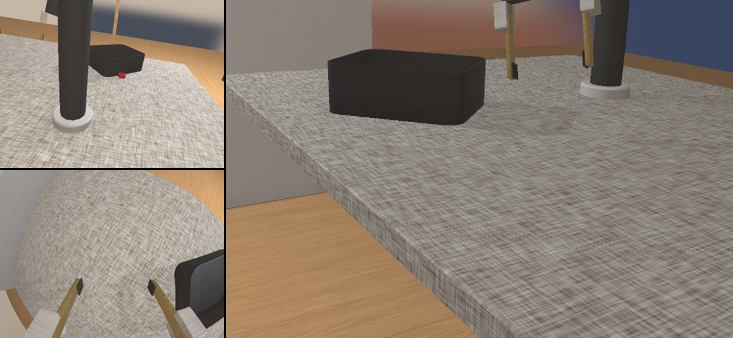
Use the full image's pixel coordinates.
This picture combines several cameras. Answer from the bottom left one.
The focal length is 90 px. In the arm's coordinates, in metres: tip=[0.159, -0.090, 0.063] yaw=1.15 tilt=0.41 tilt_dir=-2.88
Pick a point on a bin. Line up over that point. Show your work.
Bin: pixel (201, 287)
Going straight down, the gripper lands at: (123, 273)
Error right in the picture ≈ 0.220 m
Error up in the picture ≈ -0.037 m
Picture right, in the arm's axes = (cos(yaw), sin(yaw)) = (cos(1.15), sin(1.15)) = (0.408, 0.913)
Picture up, in the arm's axes = (-sin(yaw), cos(yaw)) = (-0.913, 0.408)
Move = error right × picture right + error up × picture up = 0.220 × (0.408, 0.913) + (-0.037) × (-0.913, 0.408) = (0.124, 0.186) m
New position = tip + move = (0.159, -0.090) + (0.124, 0.186) = (0.283, 0.096) m
Length of the move = √(0.124² + 0.186²) = 0.224 m
Lined up to begin with (within 0.02 m)? 0.224 ≥ 0.02, so no
